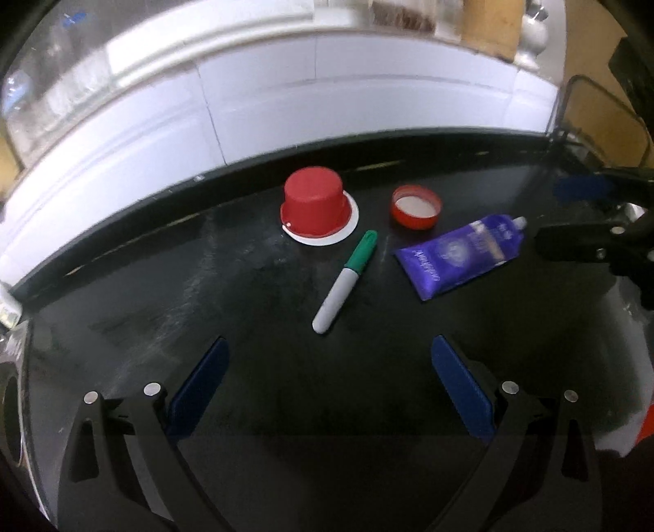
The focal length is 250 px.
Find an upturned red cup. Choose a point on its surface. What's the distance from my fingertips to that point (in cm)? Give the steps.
Where the fingertips would meet: pixel (327, 331), depth ≈ 13.1 cm
Upturned red cup: pixel (316, 204), depth ≈ 20.5 cm
Forward = object depth − fingertip depth = 20.5 − 13.1 = 7.4 cm
Right of the fingertips ≈ -0.9 cm
Down from the fingertips ≈ -8.6 cm
Total distance = √(forward² + right² + down²) = √(7.4² + (-0.9)² + (-8.6)²) = 11.4 cm
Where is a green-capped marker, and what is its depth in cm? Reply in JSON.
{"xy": [346, 282], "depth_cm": 19.1}
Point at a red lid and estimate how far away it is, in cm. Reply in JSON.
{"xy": [416, 206], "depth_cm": 23.7}
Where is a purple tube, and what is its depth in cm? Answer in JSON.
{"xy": [459, 255], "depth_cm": 20.0}
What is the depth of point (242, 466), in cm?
12.1
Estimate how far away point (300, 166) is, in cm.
26.9
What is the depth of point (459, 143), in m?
0.303
